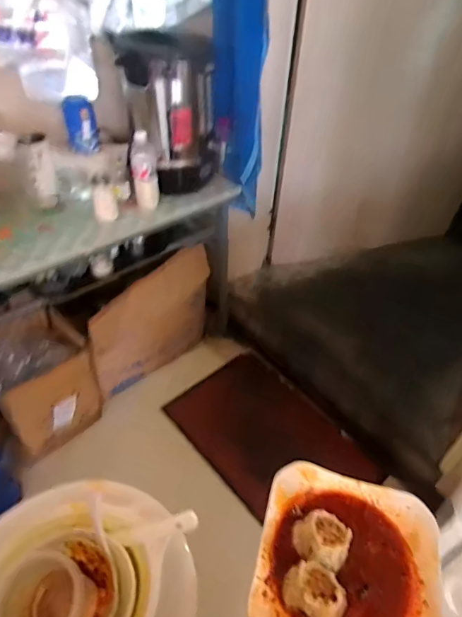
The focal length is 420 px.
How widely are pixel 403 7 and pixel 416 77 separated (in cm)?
29.0

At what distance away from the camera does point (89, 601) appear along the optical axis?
0.397 meters

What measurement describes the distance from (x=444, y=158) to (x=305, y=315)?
103.1 cm

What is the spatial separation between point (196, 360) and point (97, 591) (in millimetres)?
1581

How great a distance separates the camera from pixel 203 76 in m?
1.250

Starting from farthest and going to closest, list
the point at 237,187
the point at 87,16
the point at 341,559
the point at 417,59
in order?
the point at 417,59
the point at 237,187
the point at 87,16
the point at 341,559

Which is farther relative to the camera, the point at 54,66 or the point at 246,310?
the point at 246,310

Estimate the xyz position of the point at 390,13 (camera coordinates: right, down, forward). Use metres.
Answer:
(0.602, -1.109, 1.502)

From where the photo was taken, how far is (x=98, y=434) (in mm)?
1747

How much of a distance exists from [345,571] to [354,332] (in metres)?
1.600

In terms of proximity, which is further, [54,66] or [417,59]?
[417,59]

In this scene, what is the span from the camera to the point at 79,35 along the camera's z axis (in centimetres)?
123.3

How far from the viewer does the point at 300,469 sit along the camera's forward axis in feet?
1.439

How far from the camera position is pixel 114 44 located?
1.312 metres

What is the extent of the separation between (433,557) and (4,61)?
147.9 cm

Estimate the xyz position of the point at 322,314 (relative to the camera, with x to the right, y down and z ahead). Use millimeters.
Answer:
(448, 29, 1991)

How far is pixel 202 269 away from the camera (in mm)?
1704

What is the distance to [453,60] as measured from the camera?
166.7 centimetres

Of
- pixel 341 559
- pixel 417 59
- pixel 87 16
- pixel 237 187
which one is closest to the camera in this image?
pixel 341 559

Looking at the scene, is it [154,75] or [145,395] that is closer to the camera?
[154,75]

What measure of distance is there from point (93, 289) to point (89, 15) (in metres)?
0.818

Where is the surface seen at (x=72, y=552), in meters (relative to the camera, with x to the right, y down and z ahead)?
(-0.149, 0.230, 0.413)

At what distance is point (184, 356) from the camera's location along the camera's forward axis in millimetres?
1995
